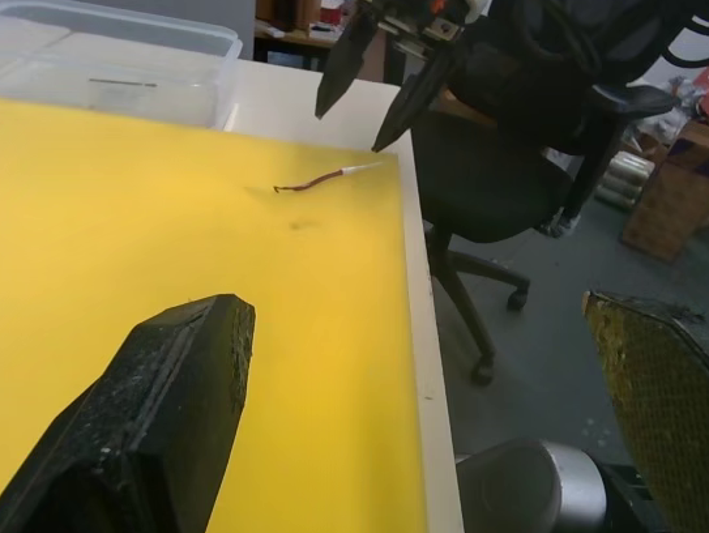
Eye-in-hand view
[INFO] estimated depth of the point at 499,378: 1.094 m.
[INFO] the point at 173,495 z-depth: 0.061 m.
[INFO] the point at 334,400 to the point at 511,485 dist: 0.196 m.
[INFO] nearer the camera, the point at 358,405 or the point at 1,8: The point at 358,405.
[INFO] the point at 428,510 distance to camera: 0.188 m.
